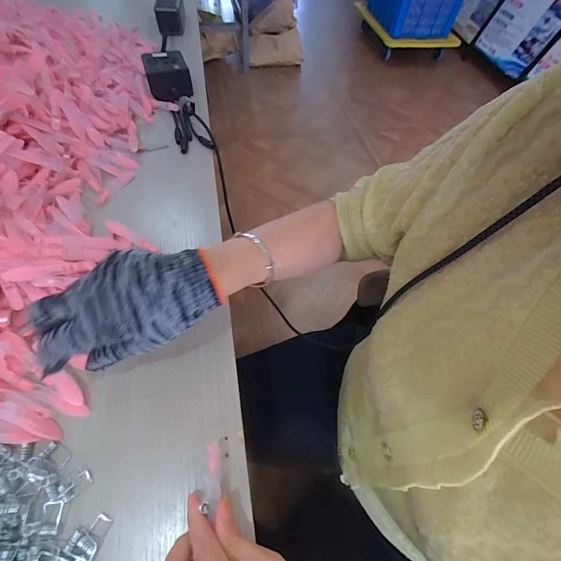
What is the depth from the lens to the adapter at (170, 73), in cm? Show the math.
Edges: (162, 52), (175, 102)
True size parallel to the image plane ≈ 9.2 cm
Apparent size = √((175 − 162)² + (102 − 52)²) = 52 px
Focal length ≈ 300 px
Depth = focal length × true size ÷ apparent size = 300 × 9.2 ÷ 52 = 53.1 cm
